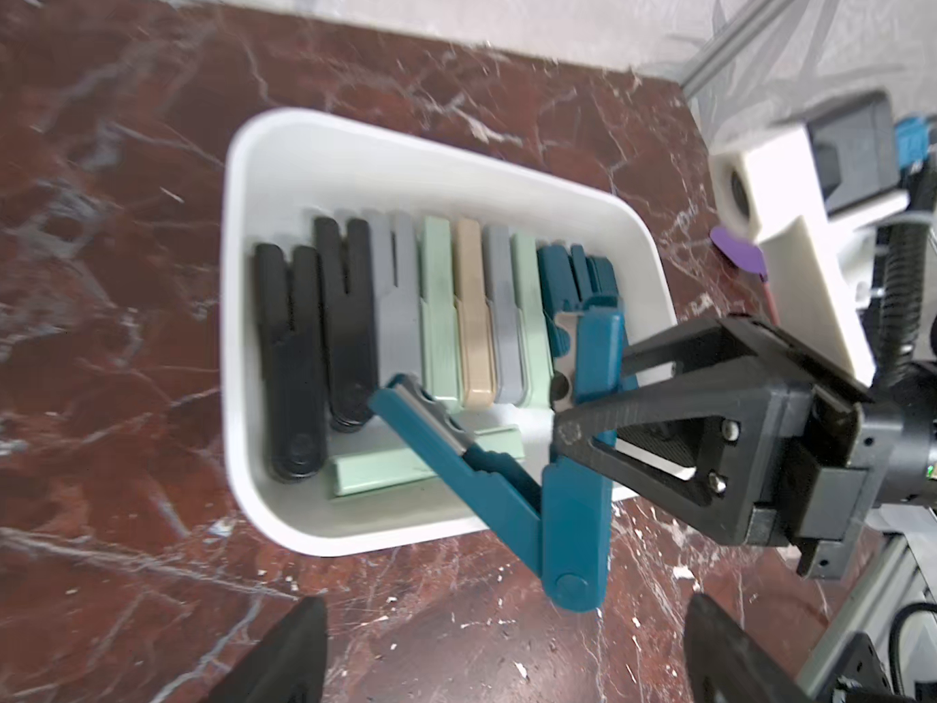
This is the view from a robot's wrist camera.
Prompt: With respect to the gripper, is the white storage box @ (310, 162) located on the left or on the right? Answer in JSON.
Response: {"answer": "left"}

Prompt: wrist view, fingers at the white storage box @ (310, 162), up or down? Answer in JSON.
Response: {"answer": "up"}

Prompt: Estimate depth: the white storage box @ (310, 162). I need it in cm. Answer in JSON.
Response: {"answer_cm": 31.5}

